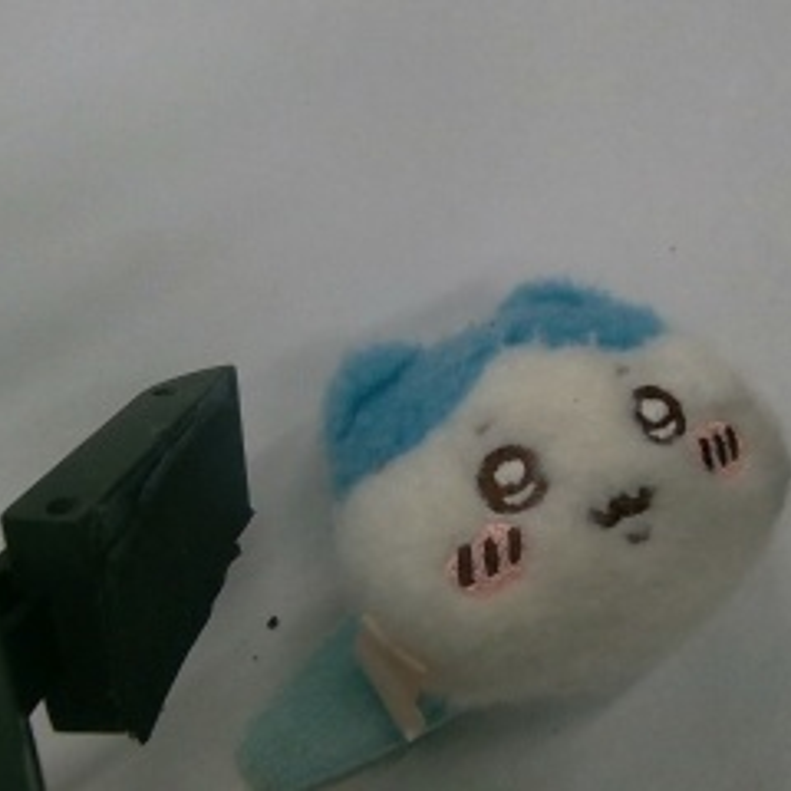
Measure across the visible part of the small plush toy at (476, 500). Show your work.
Physical size ≈ 4.8 cm
Endpoints: (426, 346), (542, 697)
Size in the image = √((542 - 426)² + (697 - 346)²) = 370 px
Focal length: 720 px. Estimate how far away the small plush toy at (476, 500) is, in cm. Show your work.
Distance = focal length · physical size / size in the image = 720 · 4.8 / 370 = 9.3 cm
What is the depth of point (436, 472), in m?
0.086
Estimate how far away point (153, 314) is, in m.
0.118
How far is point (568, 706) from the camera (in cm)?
10.8
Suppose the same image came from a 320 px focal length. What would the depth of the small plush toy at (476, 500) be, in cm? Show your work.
Distance = focal length · physical size / size in the image = 320 · 4.8 / 370 = 4.2 cm
